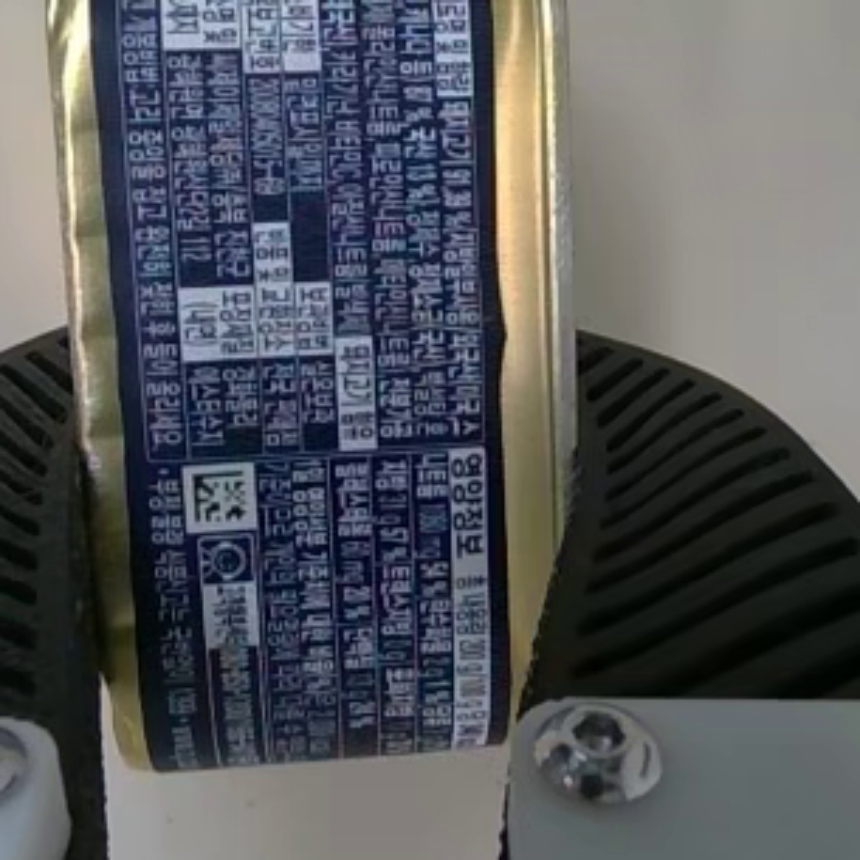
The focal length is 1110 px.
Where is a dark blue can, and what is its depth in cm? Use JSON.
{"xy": [291, 131], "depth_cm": 9.9}
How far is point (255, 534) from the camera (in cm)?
10.2
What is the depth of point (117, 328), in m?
0.098
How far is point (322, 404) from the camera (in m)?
0.101
